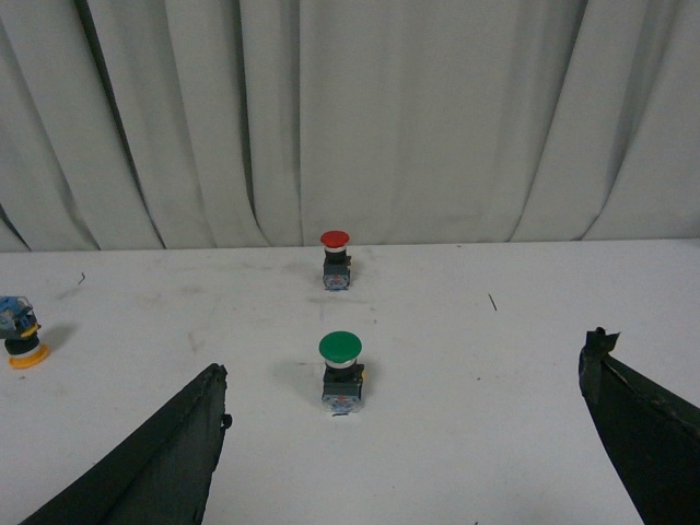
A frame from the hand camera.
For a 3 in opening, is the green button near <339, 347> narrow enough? yes
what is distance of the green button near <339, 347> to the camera The camera is 0.380 m from the green button near <339, 347>.
